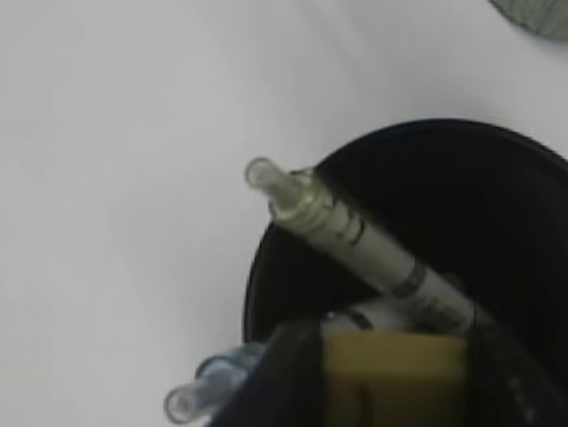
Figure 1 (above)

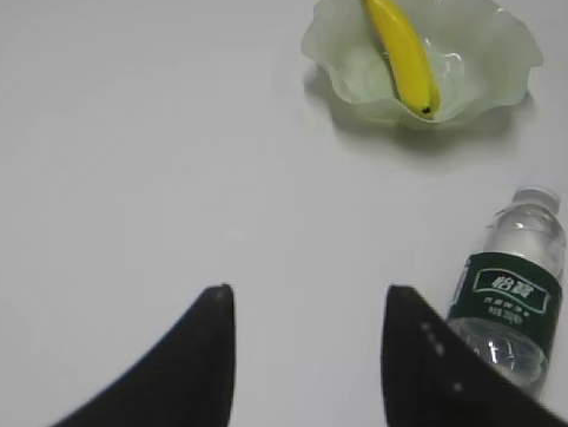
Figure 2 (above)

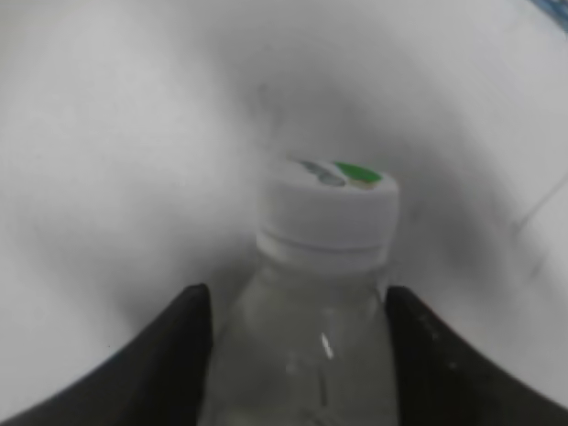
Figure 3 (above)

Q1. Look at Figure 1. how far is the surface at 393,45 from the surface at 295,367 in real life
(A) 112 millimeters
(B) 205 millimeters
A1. B

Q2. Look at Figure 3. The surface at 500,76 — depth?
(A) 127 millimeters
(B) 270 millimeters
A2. A

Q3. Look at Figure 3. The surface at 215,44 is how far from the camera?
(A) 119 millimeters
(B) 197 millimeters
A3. A

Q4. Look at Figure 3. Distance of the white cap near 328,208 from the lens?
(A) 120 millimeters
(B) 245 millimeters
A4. A

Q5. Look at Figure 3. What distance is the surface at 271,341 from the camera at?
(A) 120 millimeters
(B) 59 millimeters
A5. A

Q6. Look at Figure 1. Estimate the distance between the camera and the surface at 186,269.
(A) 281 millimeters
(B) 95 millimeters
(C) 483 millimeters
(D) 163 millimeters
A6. A

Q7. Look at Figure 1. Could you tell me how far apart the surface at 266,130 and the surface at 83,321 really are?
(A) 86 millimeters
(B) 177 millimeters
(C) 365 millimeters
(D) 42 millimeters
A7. A

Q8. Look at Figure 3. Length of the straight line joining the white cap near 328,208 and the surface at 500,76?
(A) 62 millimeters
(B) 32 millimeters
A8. A

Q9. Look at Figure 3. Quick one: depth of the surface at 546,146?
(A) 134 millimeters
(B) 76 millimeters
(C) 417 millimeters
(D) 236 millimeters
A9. A

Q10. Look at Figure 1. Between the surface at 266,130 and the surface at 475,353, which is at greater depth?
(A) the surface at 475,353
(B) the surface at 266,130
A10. B

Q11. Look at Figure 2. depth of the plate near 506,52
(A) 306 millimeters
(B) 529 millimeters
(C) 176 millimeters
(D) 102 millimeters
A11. B

